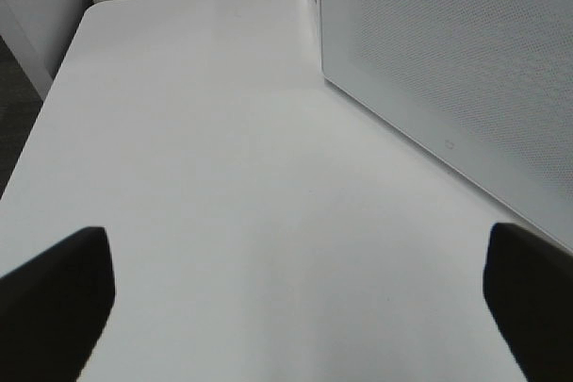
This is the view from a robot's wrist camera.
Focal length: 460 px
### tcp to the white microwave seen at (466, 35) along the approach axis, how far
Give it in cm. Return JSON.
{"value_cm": 23.7}

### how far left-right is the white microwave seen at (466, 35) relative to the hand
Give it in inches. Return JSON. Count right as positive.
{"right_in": 4.8}

